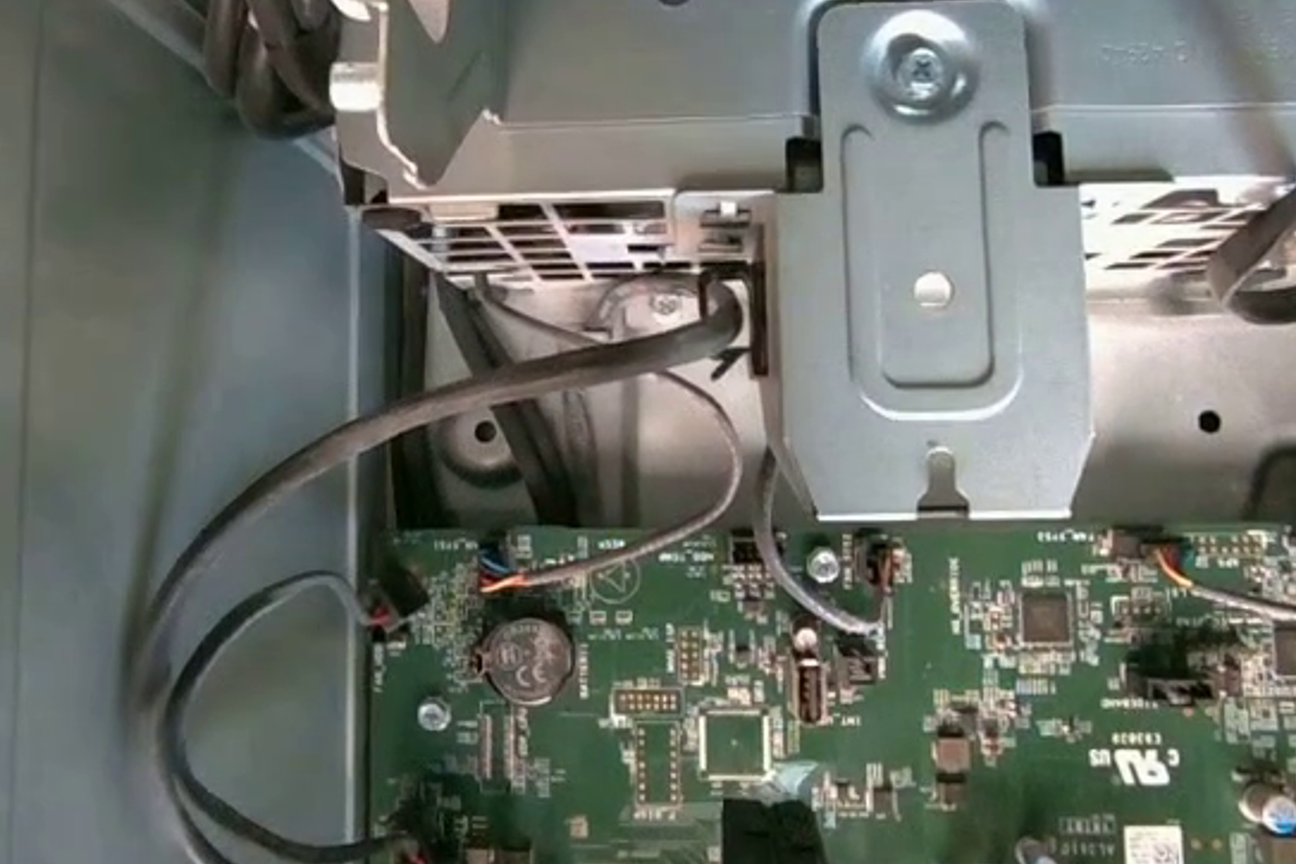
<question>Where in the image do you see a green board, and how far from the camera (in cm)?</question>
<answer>column 1010, row 686, 22.2 cm</answer>
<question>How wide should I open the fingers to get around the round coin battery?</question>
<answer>Probably around 2.2 cm.</answer>
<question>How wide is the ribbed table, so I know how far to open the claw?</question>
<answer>I don't see the ribbed table anywhere in the frame.</answer>
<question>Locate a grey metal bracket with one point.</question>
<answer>column 924, row 258</answer>
